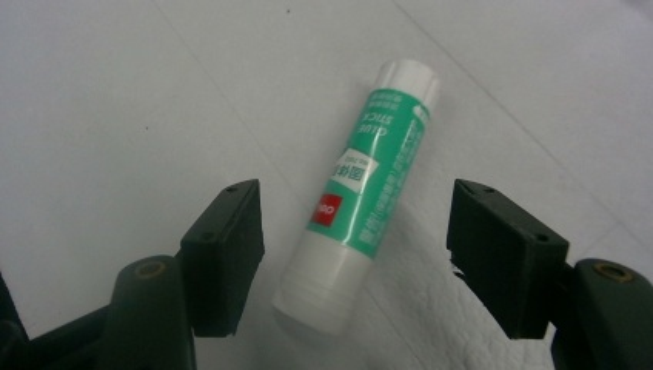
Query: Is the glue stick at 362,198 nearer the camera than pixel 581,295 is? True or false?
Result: False.
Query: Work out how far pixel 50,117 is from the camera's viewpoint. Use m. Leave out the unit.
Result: 0.145
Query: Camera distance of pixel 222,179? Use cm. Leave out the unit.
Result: 13.6
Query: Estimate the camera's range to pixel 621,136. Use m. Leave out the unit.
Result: 0.136
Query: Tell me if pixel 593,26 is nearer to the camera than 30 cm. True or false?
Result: True.
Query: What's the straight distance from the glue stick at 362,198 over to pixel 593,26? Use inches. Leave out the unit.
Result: 5.6
